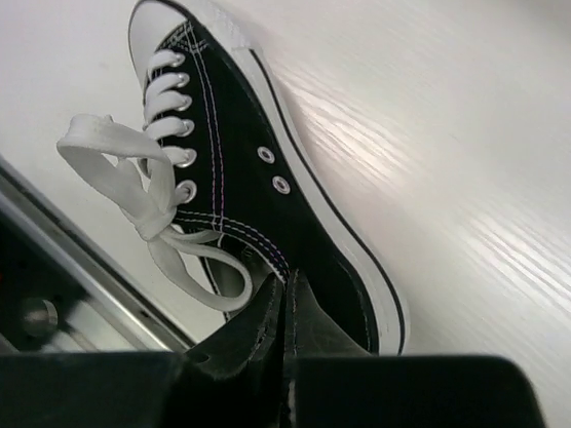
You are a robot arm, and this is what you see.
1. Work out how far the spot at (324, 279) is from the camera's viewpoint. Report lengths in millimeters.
The spot at (324, 279) has a depth from the camera of 166 mm.
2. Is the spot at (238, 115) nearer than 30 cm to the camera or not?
Yes.
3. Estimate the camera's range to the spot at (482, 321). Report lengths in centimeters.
The camera is separated from the spot at (482, 321) by 23.9 cm.
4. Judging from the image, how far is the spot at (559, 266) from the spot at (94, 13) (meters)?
The spot at (559, 266) and the spot at (94, 13) are 0.355 m apart.
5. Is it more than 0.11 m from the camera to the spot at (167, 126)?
Yes.
